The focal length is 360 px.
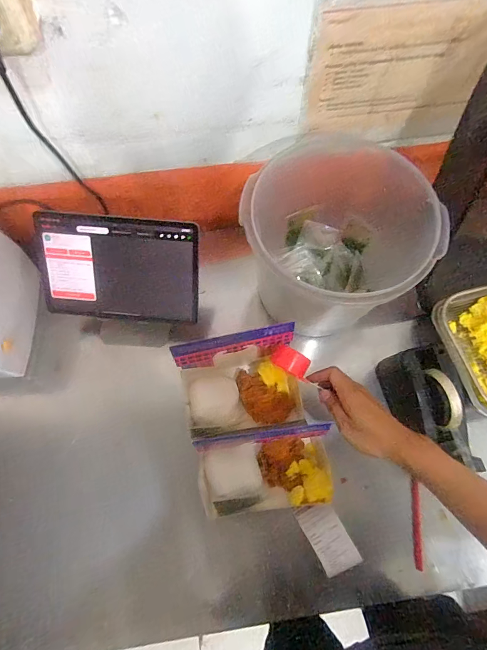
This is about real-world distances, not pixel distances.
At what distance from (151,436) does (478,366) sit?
56.3 centimetres

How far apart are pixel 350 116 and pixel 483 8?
17.3 cm

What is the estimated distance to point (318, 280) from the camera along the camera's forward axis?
0.638 m

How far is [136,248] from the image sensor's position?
553 millimetres

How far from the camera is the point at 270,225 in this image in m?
0.661

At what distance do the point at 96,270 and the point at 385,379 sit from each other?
497 mm

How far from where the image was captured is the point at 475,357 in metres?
0.620

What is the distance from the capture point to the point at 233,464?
54.5 cm

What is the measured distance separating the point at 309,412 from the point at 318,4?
549 mm

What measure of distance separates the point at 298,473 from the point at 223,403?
156 millimetres

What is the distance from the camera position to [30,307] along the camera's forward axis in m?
0.631

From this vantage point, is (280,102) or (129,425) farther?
(129,425)

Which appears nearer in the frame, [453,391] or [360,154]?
[453,391]

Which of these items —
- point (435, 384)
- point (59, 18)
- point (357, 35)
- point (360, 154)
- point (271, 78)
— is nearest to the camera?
point (59, 18)

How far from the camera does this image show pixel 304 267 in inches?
24.88

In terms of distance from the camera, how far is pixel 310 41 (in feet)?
1.389

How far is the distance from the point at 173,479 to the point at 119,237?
0.390 m

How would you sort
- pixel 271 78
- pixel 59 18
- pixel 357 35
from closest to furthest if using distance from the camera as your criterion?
pixel 59 18, pixel 357 35, pixel 271 78

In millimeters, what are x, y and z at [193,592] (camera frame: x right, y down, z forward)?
(-74, 395, 535)

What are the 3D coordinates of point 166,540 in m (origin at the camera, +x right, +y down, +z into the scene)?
(-0.121, 0.338, 0.567)

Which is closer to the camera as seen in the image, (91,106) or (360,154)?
(91,106)

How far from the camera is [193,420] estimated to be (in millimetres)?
574

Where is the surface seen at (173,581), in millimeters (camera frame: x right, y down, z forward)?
(-105, 387, 546)
